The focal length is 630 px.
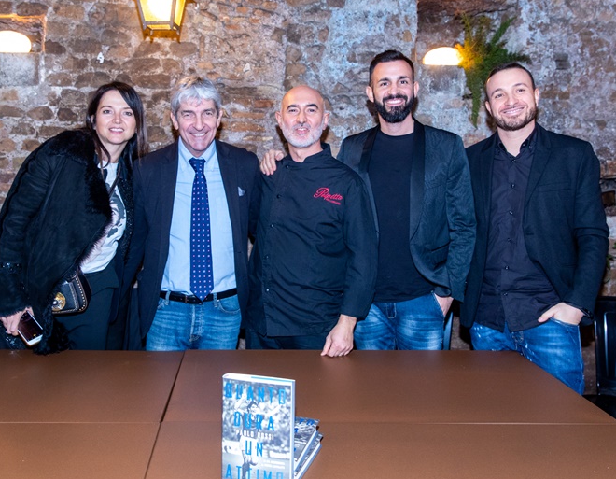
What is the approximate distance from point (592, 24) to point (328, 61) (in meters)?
1.91

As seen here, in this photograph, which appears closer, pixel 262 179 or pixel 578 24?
pixel 262 179

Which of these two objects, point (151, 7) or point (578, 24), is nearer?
point (151, 7)

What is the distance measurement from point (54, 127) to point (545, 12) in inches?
131

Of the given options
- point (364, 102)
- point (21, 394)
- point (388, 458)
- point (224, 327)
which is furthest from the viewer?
point (364, 102)

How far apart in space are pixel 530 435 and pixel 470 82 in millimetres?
3120

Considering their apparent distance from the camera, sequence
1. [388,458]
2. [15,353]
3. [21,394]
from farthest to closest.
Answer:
[15,353]
[21,394]
[388,458]

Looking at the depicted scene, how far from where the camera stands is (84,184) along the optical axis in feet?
8.85

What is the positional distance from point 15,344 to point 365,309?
1491 mm

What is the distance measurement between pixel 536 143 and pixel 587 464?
1.64 meters

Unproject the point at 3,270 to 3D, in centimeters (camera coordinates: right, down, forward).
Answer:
(-125, 13, 258)

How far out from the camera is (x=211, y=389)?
203 cm

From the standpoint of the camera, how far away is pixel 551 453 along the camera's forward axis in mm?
1593

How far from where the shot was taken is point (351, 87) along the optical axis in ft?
13.1

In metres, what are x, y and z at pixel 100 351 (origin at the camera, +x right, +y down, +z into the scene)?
(-0.81, 0.44, 2.45)

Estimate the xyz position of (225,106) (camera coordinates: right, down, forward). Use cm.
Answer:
(-52, -84, 399)

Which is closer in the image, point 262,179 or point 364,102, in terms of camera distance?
point 262,179

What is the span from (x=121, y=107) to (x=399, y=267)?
146cm

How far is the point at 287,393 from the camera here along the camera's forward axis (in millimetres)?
1423

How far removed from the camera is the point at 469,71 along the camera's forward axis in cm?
437

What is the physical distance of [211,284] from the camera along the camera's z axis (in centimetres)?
284

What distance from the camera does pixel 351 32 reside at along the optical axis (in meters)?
3.99

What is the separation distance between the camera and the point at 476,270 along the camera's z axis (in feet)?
9.35
